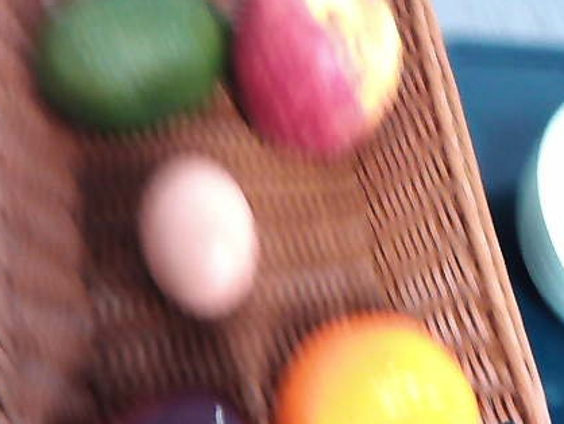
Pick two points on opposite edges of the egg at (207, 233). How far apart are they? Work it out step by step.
True span ≈ 4.5 cm
Endpoints: (145, 257), (254, 217)
Span in pixels = √((254 − 145)² + (257 − 217)²) = 116 px
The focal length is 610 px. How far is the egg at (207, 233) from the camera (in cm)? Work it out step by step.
Depth = focal length × true span ÷ span in pixels = 610 × 4.5 ÷ 116 = 23.7 cm
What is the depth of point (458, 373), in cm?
23.5
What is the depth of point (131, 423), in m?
0.195
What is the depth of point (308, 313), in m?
0.282
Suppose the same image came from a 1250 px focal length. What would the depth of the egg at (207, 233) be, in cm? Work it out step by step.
Depth = focal length × true span ÷ span in pixels = 1250 × 4.5 ÷ 116 = 48.5 cm
